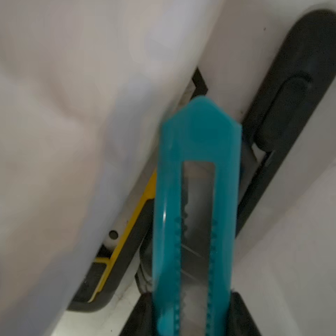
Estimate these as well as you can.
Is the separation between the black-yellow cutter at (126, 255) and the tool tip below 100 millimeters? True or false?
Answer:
true
